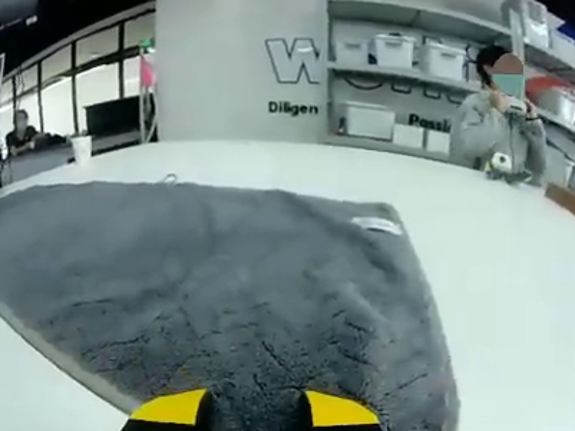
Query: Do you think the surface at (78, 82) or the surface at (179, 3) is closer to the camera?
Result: surface at (179, 3)
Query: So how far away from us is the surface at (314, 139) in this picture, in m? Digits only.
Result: 2.77
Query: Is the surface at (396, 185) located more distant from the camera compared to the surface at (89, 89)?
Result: no
